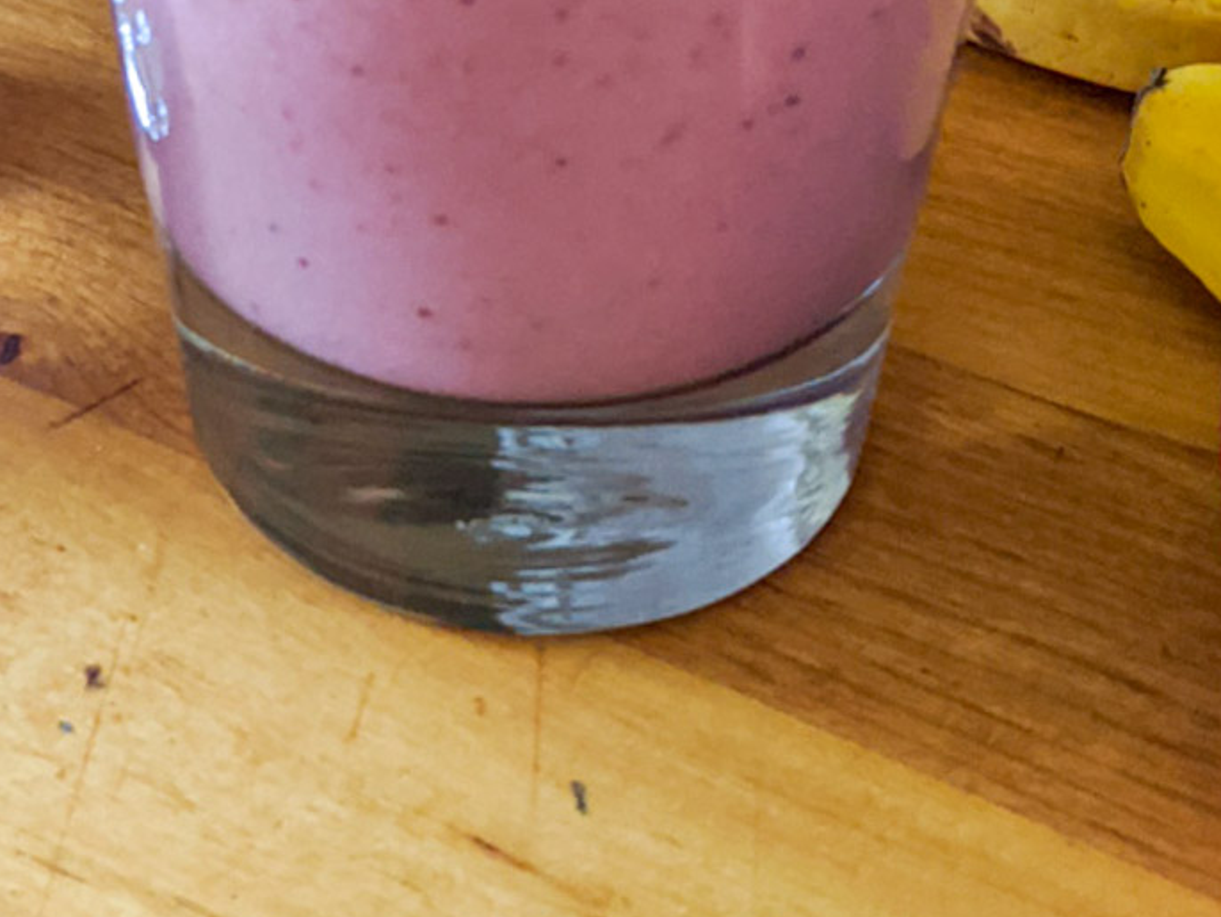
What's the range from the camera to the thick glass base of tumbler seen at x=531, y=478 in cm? ~34 cm.
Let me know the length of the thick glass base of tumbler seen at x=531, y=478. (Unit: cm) ~6 cm.
